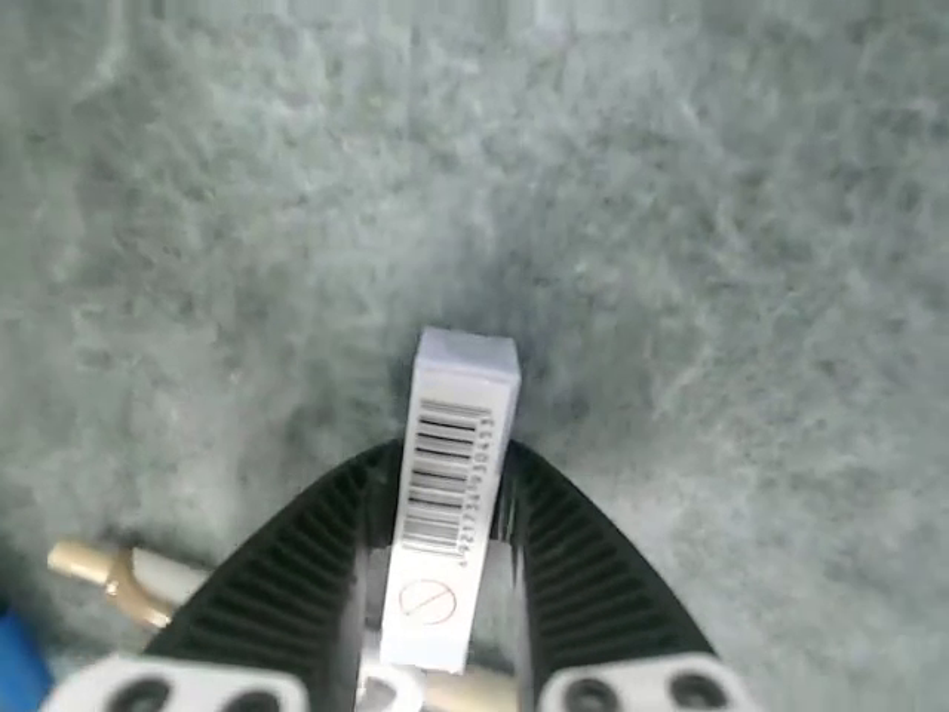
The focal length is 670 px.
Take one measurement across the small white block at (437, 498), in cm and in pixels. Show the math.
Actual size: about 1.6 cm
Edge pixels: (398, 493), (492, 507)
Apparent size = sqrt((492 - 398)^2 + (507 - 493)^2) = 95 px
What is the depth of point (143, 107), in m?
0.100
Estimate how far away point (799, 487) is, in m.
0.124
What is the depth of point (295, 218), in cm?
10.6
